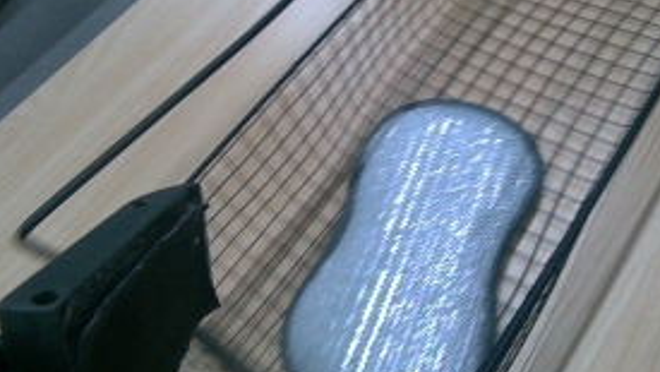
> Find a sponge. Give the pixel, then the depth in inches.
(418, 255), 9.7 inches
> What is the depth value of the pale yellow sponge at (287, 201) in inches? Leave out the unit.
Pale yellow sponge not visible.
